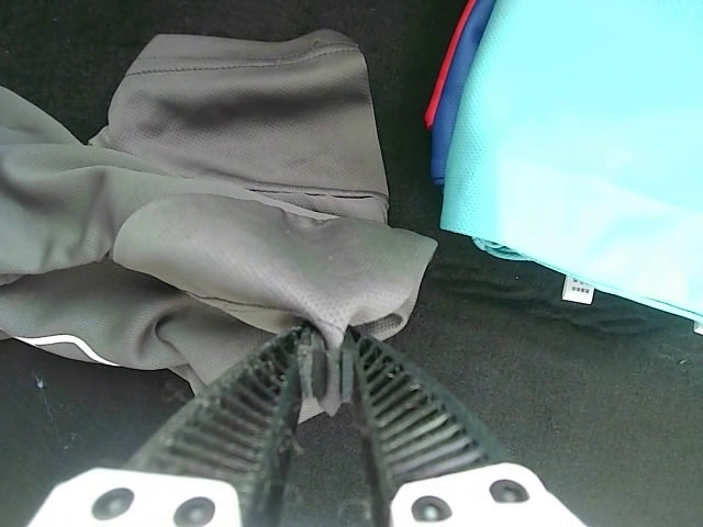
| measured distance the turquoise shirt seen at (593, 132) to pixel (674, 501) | 209 mm |
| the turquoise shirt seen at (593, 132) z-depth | 193 mm |
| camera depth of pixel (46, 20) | 226 mm |
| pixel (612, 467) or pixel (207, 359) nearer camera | pixel (207, 359) |
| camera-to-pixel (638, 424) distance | 261 mm |
